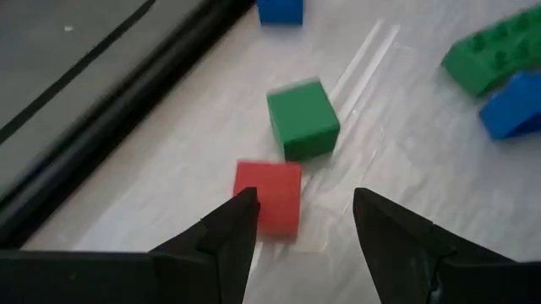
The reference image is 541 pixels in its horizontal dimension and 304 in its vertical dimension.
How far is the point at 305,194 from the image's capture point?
14.9 cm

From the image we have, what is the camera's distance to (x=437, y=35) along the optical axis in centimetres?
18.9

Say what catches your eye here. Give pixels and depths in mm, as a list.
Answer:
- green cube [303, 117]: 136 mm
- small red cube [269, 196]: 119 mm

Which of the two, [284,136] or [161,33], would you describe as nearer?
[284,136]

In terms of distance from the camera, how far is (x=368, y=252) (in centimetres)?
9.0

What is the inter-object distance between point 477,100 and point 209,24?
181 mm

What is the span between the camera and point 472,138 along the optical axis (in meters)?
0.16

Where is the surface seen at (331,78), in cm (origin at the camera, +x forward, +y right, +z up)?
(18.0, 3.9, 5.0)

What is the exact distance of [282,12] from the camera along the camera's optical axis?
0.19m

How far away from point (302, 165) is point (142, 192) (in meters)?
0.09

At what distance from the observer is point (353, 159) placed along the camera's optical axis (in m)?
0.16

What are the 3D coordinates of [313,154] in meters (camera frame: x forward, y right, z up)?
(0.153, 0.022, 0.001)

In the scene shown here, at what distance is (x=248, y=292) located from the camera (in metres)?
0.13

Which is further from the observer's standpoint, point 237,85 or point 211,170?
point 237,85

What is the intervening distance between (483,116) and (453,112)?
0.050ft

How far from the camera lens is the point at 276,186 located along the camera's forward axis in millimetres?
121

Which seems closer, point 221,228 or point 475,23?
point 221,228

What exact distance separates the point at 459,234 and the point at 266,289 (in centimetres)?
10.0
